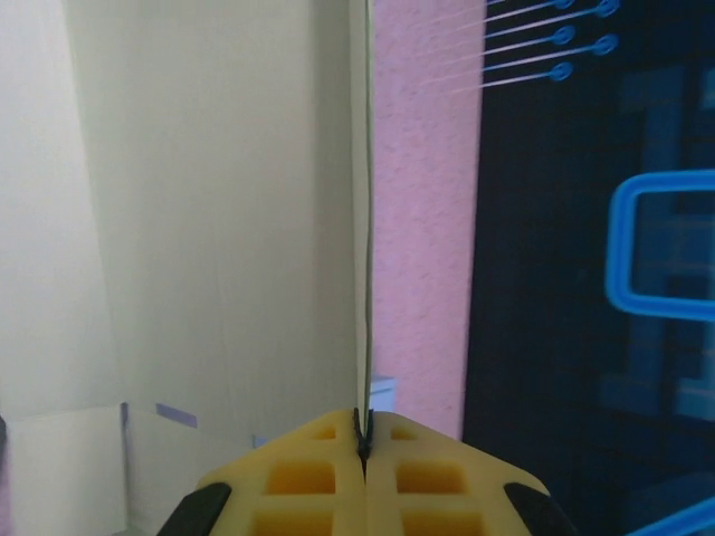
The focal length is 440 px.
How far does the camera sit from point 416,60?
0.380 metres

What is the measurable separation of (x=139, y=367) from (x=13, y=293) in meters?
0.048

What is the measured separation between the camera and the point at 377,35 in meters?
0.331

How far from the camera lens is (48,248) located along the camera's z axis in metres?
0.146

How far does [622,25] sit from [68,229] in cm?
49.7

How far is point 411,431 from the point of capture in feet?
0.257

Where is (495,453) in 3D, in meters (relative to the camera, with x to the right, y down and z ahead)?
(0.155, 0.206, 0.495)

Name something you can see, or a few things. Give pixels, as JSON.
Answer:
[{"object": "upright panel", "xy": [225, 223]}]

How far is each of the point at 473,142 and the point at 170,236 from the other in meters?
0.412

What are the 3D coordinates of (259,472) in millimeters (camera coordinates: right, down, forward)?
(-15, 30, 65)

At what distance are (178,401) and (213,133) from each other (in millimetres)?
98

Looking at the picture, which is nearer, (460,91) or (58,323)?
(58,323)

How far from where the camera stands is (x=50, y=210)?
0.476 ft

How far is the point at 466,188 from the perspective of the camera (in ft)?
1.580

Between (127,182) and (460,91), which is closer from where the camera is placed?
(127,182)

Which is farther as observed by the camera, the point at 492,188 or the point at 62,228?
the point at 492,188

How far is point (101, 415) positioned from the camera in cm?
16.6

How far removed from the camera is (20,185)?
0.139 meters
